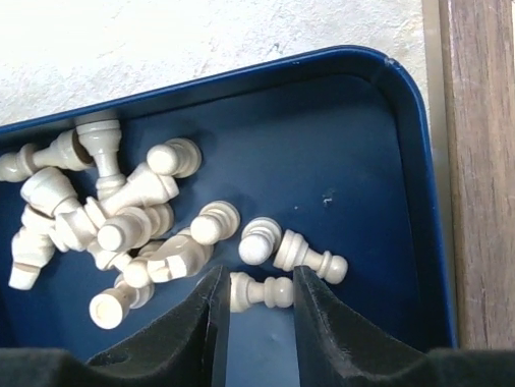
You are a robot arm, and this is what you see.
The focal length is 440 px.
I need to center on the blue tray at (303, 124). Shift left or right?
right
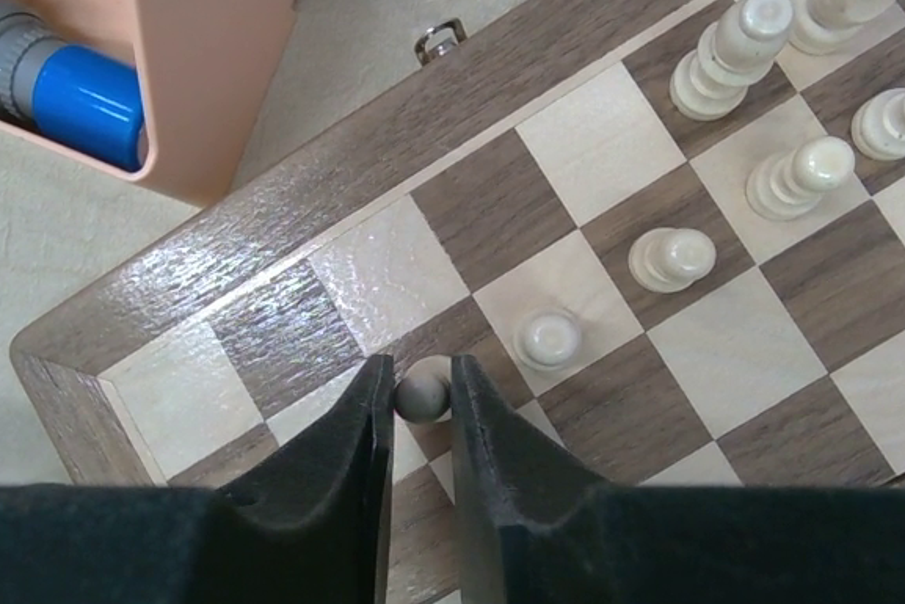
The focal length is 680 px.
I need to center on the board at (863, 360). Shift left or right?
right
